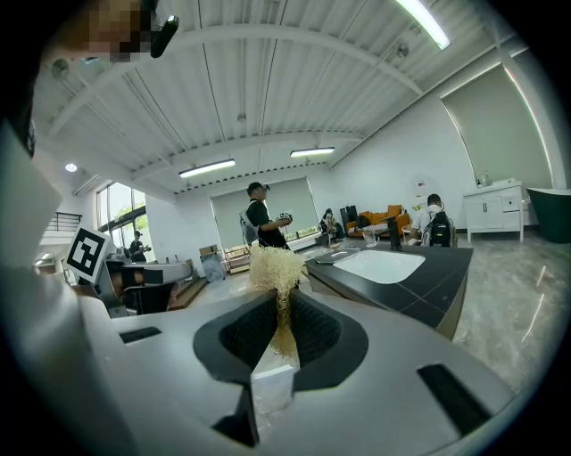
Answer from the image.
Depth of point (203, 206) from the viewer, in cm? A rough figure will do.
389 centimeters.
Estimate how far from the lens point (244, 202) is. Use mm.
4309 millimeters.
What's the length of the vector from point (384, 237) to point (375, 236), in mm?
2901 millimeters.
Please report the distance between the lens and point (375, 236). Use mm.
773 millimeters.
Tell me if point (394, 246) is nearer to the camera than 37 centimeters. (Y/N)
N.
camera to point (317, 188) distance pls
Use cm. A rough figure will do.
476 centimeters.
